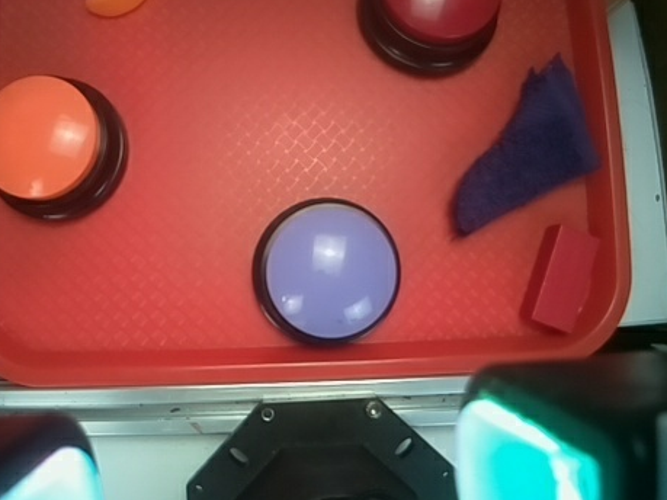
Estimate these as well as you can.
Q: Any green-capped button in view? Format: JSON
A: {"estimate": false}
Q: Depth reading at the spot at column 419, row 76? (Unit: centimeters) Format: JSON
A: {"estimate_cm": 30.5}
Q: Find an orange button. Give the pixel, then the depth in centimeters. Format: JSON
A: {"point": [39, 140], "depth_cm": 24.4}
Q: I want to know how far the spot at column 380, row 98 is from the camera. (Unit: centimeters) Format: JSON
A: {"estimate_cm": 30.1}
